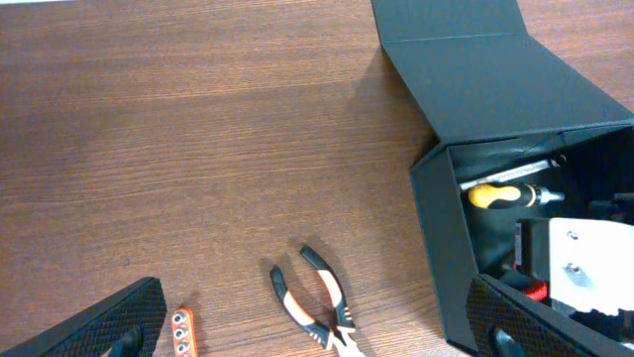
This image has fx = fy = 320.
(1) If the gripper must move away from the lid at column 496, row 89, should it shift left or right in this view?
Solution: Left
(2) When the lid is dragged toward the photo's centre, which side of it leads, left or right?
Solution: Left
